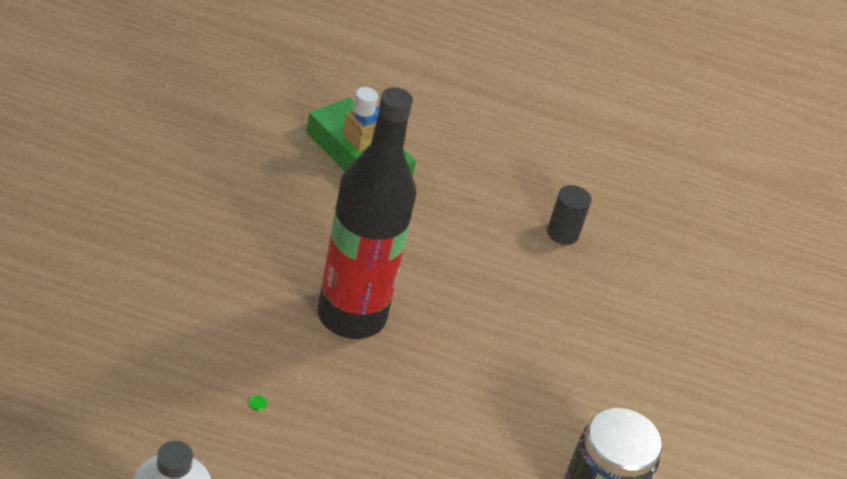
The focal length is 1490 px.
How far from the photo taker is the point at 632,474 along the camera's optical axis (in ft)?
4.540

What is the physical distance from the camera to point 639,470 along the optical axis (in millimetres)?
1382

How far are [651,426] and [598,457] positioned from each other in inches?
2.65

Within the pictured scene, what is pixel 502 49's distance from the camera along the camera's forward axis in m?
1.972

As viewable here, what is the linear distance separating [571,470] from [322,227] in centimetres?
42.8

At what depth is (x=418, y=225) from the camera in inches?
67.27

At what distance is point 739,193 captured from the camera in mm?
1847

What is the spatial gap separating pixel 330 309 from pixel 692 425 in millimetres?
400

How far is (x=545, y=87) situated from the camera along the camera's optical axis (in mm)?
1930

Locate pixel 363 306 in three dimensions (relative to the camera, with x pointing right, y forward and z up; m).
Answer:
(-0.062, 1.535, -0.069)

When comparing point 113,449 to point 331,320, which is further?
point 331,320

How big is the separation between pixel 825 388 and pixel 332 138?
0.626m

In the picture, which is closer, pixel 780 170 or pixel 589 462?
pixel 589 462

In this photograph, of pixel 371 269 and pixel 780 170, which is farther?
pixel 780 170

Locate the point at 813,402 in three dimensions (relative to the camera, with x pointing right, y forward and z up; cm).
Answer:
(42.4, 162.0, -17.7)

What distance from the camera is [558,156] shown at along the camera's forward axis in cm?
183.8

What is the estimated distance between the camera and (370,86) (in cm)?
187.0

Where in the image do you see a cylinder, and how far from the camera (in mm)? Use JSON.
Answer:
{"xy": [568, 215], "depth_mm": 1695}
